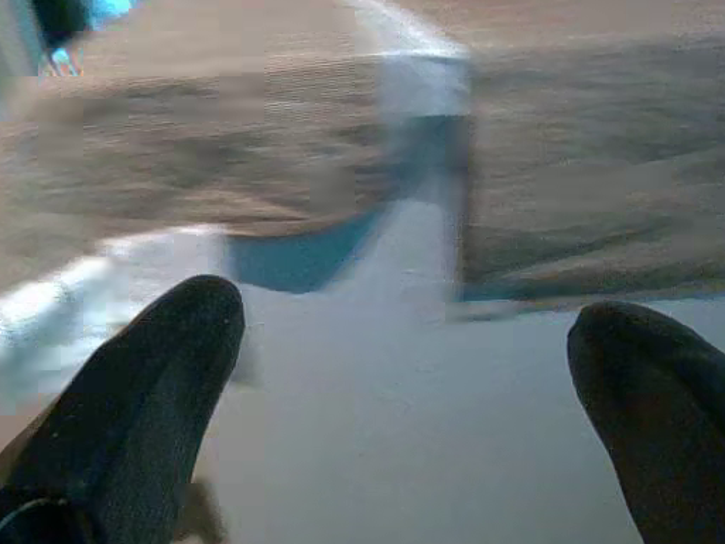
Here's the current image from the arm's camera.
Of the spot at (214, 205) and the spot at (310, 445), the one farther from the camera is the spot at (310, 445).
Seen from the camera, the spot at (126, 272) lies at a depth of 320 mm.
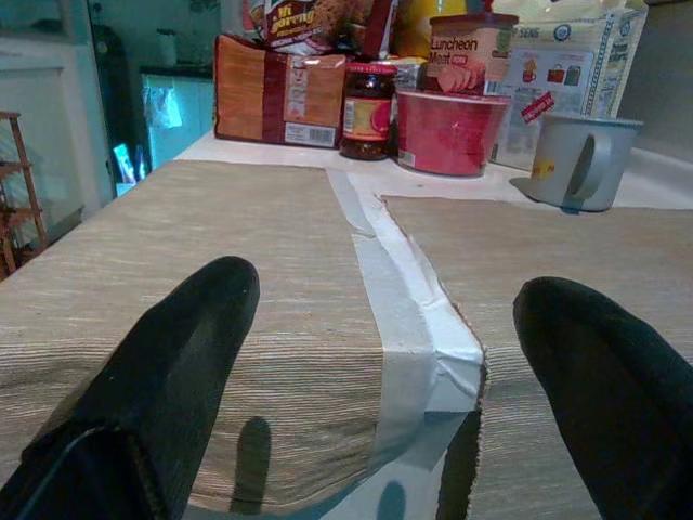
Of the spot at (635, 398) and the spot at (525, 74), the one farther from the camera is the spot at (525, 74).
Seen from the camera, the spot at (68, 286) lies at a depth of 207 mm.
